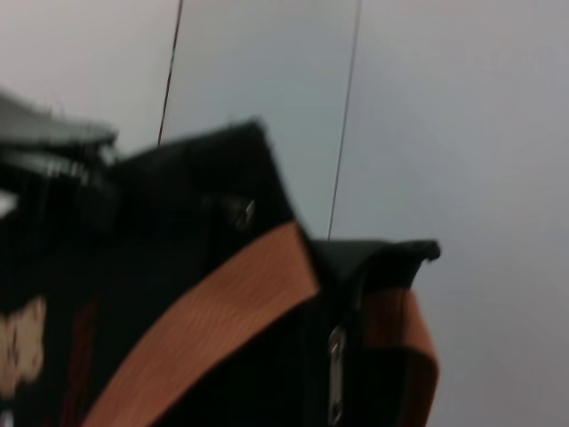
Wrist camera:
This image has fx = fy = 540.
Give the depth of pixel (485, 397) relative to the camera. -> About 48.7 centimeters.
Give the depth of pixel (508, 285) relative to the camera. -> About 49.4 centimeters.
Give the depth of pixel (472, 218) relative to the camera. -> About 52.5 centimeters.
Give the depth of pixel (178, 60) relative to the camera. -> About 84.9 centimeters.
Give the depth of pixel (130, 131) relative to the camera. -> About 83.6 centimeters.
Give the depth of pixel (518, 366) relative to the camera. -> About 47.2 centimeters.
